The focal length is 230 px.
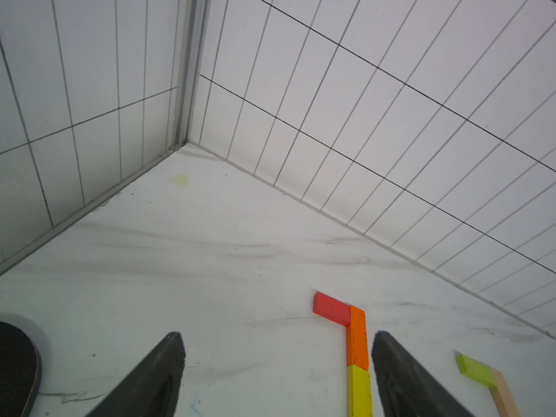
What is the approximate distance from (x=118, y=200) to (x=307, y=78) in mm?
381

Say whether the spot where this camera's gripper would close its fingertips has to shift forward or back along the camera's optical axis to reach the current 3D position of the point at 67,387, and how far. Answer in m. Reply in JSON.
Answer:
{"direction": "forward", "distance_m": 0.118}

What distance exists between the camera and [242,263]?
380 mm

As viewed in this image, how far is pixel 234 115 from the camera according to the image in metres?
0.507

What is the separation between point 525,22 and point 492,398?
0.560 metres

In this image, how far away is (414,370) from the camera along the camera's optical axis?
0.241 feet

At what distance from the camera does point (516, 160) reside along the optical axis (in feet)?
1.429

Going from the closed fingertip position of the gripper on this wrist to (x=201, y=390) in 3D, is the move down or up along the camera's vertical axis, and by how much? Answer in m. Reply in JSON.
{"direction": "down", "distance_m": 0.135}

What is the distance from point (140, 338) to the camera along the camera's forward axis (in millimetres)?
260

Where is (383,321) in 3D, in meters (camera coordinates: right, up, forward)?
(0.187, -0.190, 0.423)

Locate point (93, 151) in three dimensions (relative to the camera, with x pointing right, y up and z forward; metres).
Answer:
(-0.283, 0.081, 0.354)

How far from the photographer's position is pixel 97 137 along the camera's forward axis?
13.78 inches

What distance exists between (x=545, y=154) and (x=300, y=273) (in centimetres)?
47.1

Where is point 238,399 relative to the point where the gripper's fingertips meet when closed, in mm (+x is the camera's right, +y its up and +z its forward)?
(-43, -150, 166)

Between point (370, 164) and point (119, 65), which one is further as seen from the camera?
point (370, 164)

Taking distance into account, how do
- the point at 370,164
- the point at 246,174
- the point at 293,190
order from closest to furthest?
the point at 370,164 → the point at 246,174 → the point at 293,190

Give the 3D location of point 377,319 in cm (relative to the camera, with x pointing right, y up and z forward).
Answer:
(17.7, -18.5, 42.3)

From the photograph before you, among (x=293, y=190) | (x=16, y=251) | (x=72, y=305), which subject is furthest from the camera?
(x=293, y=190)

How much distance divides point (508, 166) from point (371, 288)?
329 mm

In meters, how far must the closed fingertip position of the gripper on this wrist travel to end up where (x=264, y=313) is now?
0.263

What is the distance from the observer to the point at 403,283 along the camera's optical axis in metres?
0.520

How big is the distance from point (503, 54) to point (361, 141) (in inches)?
8.94

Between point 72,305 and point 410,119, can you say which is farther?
point 410,119

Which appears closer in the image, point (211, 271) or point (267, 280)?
point (211, 271)

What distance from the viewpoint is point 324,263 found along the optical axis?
0.459 meters

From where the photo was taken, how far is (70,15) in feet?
0.813

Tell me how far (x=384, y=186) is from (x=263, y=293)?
0.344m
